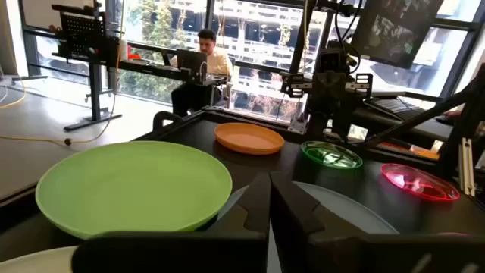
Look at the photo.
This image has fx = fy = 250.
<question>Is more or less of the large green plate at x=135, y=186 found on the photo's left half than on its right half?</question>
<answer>more</answer>
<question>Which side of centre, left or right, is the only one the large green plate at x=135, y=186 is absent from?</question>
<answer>right</answer>
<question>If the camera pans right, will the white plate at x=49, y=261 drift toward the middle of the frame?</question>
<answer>no</answer>
